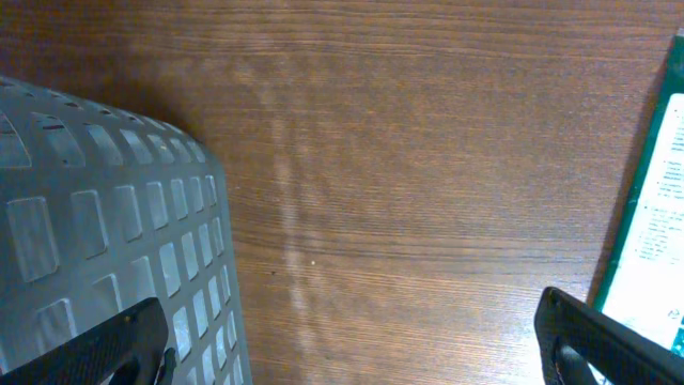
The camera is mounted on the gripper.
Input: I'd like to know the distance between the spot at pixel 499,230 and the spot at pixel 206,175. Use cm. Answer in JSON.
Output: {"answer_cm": 23.3}
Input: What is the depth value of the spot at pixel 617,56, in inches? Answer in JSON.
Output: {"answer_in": 9.8}
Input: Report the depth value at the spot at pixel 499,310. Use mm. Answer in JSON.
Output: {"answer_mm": 285}
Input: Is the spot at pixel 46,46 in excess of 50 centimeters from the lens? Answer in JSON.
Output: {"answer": false}
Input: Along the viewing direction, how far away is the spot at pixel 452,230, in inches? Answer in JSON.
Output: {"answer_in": 11.1}
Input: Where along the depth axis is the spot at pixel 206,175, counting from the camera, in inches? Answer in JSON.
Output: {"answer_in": 10.3}
